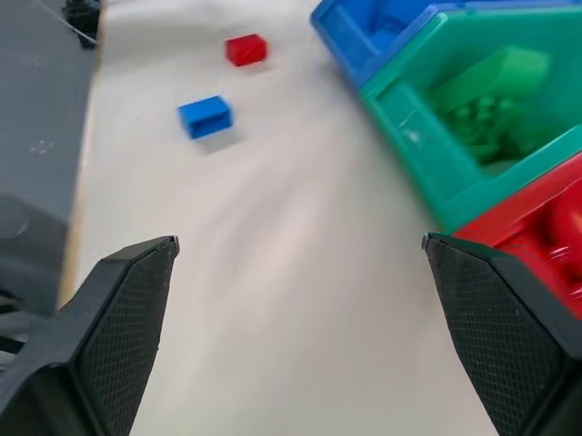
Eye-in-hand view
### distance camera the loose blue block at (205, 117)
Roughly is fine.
0.25 m

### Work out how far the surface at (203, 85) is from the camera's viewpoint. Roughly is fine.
0.30 m

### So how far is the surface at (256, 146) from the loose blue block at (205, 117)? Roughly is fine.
0.04 m

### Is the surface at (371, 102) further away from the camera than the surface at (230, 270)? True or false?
true

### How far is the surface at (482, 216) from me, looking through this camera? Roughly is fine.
0.18 m

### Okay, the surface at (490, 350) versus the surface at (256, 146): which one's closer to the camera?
the surface at (490, 350)

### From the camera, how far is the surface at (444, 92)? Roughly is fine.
0.24 m

